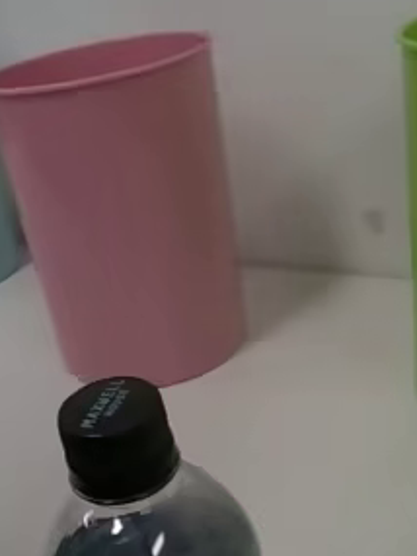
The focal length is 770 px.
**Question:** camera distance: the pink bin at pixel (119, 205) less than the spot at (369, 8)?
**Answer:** yes

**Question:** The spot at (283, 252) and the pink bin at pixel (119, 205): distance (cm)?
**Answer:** 24.7 cm

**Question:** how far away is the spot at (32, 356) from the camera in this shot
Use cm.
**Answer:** 62.9 cm

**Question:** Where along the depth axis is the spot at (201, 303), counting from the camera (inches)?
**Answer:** 21.6 in

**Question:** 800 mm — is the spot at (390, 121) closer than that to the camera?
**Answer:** yes

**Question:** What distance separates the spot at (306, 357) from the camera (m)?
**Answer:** 0.566 m

